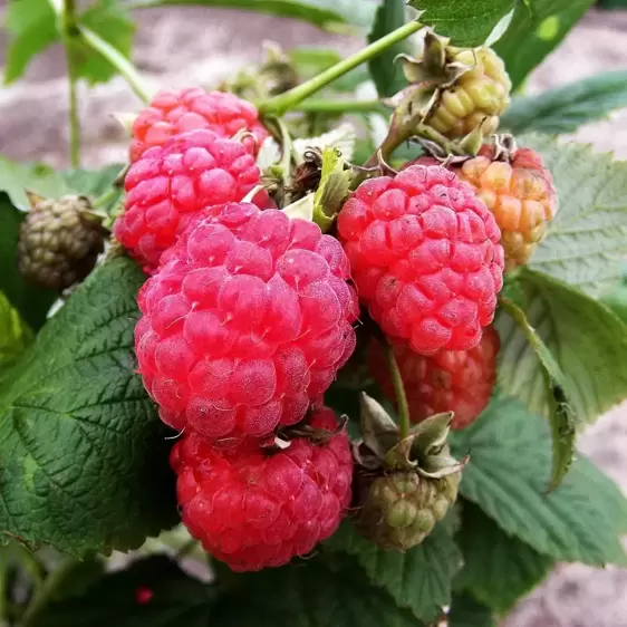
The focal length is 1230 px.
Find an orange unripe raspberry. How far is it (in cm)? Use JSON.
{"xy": [442, 378], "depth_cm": 14.5}
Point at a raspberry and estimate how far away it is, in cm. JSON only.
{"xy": [244, 321], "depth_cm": 11.7}
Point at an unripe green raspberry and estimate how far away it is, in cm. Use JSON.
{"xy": [404, 507], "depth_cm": 13.6}
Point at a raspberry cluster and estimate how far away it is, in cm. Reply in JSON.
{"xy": [295, 328], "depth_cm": 11.8}
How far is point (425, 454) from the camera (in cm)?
13.9
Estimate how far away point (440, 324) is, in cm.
12.7
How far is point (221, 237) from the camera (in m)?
0.12
